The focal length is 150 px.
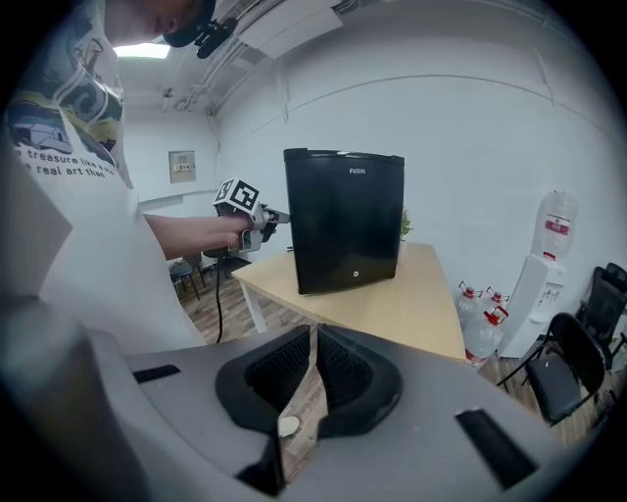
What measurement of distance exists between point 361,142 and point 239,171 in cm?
176.6

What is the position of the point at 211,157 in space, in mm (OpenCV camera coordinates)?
(-1841, -1705, 2039)

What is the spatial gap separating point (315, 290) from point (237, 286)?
1810 mm

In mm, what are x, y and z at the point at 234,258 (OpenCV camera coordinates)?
(-1592, 91, 2725)

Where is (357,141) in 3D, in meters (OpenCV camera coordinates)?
(0.350, -0.941, 1.051)

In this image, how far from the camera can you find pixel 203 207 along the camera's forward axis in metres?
2.171

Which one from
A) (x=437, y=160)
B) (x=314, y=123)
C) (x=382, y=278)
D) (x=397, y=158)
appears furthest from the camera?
(x=314, y=123)

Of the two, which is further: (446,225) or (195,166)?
(195,166)

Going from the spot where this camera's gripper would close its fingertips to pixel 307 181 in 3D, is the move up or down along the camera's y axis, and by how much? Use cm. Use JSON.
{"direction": "up", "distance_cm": 26.4}

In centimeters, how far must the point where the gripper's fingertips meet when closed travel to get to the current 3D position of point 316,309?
38.7

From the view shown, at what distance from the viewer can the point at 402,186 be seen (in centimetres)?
46.6

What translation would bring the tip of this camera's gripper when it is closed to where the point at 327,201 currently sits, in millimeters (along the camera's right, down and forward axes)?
(45, -214, 336)

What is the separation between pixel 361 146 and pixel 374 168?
875 mm

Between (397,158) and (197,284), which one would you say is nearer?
(397,158)

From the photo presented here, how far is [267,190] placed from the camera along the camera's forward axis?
1.735m

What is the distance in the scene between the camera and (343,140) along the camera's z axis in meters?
1.105

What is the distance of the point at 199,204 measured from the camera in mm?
2109

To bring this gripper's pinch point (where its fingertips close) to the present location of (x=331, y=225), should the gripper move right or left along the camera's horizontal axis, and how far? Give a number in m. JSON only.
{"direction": "right", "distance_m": 0.059}

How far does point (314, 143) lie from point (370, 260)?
131.0cm

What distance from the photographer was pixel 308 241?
0.468m

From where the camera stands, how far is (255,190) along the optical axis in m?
0.299

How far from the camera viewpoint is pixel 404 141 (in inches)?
34.12

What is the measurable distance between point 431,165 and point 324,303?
1.190 metres

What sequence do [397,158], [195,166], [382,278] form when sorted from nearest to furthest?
[397,158]
[382,278]
[195,166]

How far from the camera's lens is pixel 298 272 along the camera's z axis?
0.495 meters

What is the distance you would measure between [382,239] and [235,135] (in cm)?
258.5
